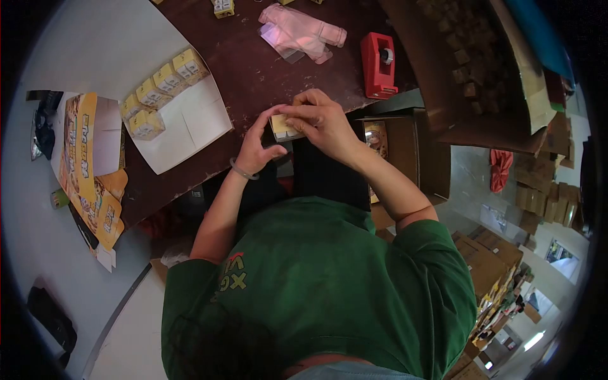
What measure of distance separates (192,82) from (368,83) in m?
0.385

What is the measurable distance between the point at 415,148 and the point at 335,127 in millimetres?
540

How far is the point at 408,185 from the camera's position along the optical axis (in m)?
0.326

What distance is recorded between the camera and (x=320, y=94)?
274mm

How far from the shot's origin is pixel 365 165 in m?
0.298

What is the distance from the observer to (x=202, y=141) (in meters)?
0.363

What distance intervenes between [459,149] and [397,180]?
1.259m

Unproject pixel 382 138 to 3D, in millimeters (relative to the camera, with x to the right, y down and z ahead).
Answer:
(379, -212, 809)

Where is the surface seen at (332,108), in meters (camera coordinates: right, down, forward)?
(0.048, -0.113, 0.267)

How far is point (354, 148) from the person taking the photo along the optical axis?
0.949 ft

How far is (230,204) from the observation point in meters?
0.357

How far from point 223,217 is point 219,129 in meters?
0.178

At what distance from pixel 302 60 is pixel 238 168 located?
0.271 meters

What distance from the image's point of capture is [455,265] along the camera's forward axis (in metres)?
0.179

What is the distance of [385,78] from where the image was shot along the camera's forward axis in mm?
344

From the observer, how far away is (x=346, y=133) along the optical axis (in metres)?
0.280

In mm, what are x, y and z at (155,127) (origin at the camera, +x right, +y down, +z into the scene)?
(-308, -124, 321)

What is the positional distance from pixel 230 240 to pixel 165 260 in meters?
0.499
